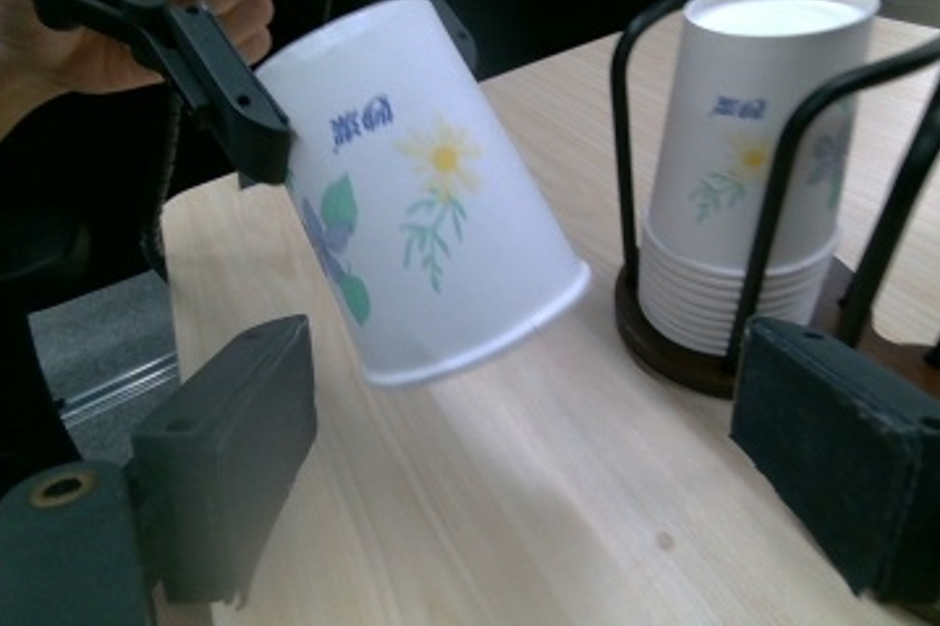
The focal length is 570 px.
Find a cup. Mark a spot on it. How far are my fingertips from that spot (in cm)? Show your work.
Where the fingertips would meet: pixel (520, 343), depth ≈ 11.2 cm
Cup: pixel (433, 195), depth ≈ 13.2 cm
Forward = object depth − fingertip depth = 13.2 − 11.2 = 2.0 cm
Right of the fingertips ≈ -1.9 cm
Down from the fingertips ≈ -3.3 cm
Straight-line distance = √(forward² + right² + down²) = √(2.0² + (-1.9)² + (-3.3)²) = 4.3 cm
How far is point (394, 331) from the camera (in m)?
0.14
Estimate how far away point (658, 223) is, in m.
0.22
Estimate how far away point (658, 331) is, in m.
0.25
